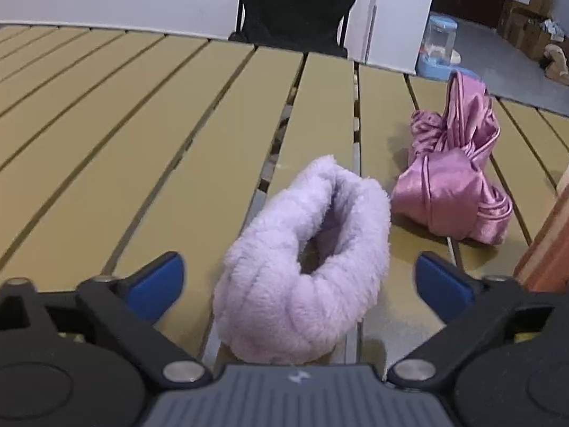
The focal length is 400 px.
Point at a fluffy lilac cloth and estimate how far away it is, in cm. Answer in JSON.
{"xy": [275, 313], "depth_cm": 11.7}
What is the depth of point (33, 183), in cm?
20.7
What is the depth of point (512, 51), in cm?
295.5
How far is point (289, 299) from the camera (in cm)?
11.8
